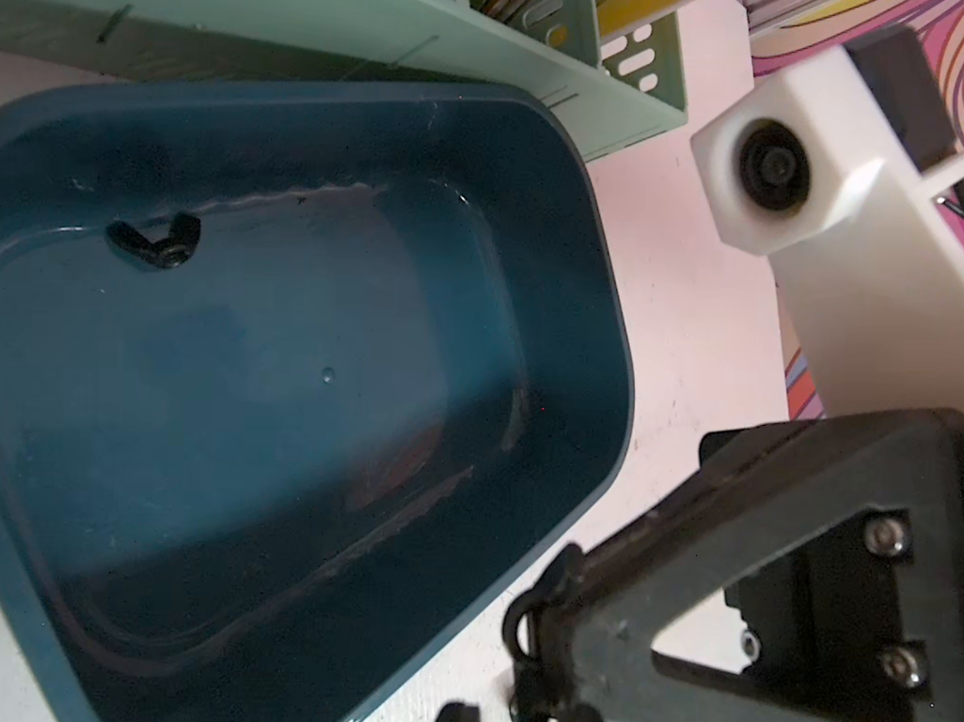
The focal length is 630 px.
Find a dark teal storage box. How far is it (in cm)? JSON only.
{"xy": [266, 449], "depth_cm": 22.5}
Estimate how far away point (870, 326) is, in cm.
14.8
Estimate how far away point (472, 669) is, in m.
0.30
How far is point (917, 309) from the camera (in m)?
0.14
